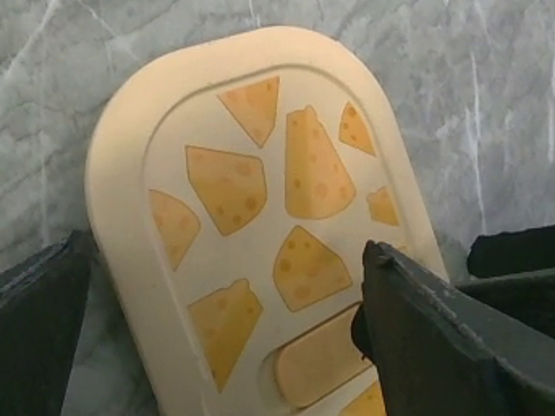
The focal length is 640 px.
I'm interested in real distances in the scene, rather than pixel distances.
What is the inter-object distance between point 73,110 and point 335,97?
0.077 meters

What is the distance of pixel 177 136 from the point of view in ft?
0.535

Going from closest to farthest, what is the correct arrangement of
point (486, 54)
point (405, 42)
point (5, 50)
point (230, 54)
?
point (5, 50), point (230, 54), point (405, 42), point (486, 54)

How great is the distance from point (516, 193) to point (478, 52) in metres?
0.056

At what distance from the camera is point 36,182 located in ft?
0.504

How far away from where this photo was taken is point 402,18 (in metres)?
0.221

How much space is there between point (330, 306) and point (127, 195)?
2.68 inches

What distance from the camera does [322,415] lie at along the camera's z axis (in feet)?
0.594

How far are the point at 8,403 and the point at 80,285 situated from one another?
0.042 meters

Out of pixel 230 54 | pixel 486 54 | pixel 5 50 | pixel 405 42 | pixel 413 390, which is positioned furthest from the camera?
pixel 486 54

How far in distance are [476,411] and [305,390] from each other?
3.96 inches

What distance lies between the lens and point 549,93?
261mm

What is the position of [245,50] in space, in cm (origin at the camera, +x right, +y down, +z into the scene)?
(-0.9, -4.4, 17.6)

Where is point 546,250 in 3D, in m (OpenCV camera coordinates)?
(0.088, 0.014, 0.211)

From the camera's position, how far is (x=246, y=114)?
174 millimetres

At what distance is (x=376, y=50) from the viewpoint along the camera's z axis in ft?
0.702

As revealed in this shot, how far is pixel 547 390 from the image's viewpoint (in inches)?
2.69

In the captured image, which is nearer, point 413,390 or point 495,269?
point 413,390

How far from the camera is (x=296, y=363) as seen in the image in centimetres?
17.8

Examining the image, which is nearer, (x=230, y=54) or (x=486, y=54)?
(x=230, y=54)

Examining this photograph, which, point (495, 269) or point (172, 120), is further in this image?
point (495, 269)

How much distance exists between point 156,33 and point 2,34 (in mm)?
41

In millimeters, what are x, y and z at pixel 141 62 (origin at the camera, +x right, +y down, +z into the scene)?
(-37, -40, 170)
